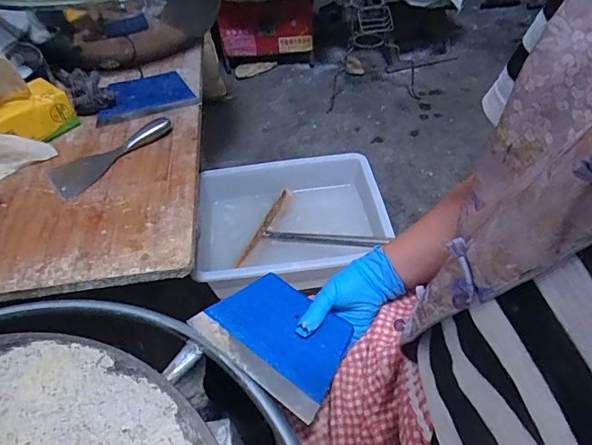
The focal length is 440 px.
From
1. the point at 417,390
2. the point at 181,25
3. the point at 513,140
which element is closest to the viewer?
the point at 513,140

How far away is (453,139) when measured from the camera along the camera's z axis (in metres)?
1.578

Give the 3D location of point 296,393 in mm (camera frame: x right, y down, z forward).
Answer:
(1, 181, 465)

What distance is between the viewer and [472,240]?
26.6cm

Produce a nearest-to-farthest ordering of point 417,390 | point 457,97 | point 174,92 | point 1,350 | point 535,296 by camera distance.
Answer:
point 535,296
point 417,390
point 1,350
point 174,92
point 457,97

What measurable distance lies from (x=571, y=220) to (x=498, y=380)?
117mm

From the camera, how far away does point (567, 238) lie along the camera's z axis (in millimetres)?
219

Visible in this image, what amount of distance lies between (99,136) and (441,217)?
2.121ft

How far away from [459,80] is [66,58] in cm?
144.1

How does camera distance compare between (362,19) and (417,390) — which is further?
(362,19)

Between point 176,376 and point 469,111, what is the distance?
1512mm

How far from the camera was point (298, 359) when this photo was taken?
500 mm

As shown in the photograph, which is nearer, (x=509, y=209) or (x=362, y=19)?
(x=509, y=209)

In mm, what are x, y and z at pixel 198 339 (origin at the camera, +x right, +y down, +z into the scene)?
(-118, 142, 533)

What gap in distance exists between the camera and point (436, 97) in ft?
5.723

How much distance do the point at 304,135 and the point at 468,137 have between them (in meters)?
0.602

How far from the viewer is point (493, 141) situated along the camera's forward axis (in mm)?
300

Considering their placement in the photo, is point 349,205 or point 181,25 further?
point 181,25

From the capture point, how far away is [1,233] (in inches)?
26.21

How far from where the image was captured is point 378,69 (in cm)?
185.3

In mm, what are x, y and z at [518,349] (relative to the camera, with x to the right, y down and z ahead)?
(125, 71, 247)

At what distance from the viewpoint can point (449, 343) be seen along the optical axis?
312mm

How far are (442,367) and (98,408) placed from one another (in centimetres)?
34.4
